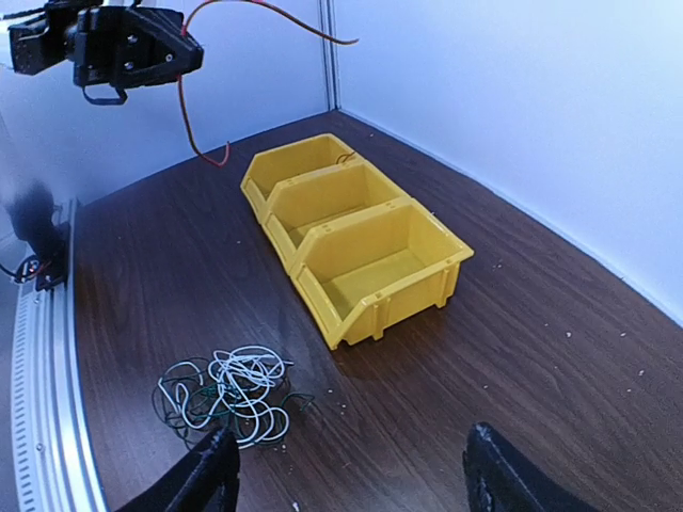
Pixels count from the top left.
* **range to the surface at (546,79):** 0.442 m
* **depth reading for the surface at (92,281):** 0.484 m
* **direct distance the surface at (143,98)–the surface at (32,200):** 0.347 m
